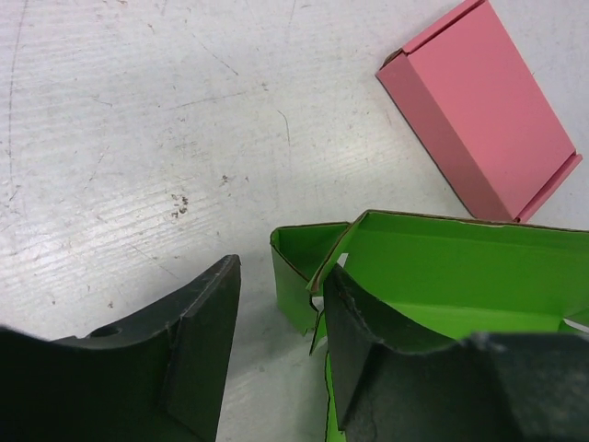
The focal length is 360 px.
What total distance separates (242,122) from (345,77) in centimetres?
7.2

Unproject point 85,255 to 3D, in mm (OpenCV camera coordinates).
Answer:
(-95, 14, 165)

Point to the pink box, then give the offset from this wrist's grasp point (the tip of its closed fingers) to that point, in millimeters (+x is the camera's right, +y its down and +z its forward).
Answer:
(483, 121), offset (120, -80, 67)

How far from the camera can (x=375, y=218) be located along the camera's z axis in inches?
5.32

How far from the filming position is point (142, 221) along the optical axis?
0.571 feet

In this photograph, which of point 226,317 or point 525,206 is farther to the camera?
point 525,206

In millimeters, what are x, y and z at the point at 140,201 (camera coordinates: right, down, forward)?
(-74, -12, 175)

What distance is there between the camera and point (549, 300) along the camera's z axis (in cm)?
17.3

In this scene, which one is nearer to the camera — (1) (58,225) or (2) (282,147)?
(1) (58,225)

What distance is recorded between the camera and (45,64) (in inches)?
6.56

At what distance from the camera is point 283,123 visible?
20.2cm

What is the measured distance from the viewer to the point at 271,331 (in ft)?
0.620

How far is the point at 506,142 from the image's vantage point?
0.220m

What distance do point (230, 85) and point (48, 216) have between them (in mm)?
110

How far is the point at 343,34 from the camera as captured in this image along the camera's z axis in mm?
221

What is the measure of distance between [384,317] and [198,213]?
0.122 m

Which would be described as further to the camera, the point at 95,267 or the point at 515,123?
the point at 515,123

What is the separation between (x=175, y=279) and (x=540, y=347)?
166 mm
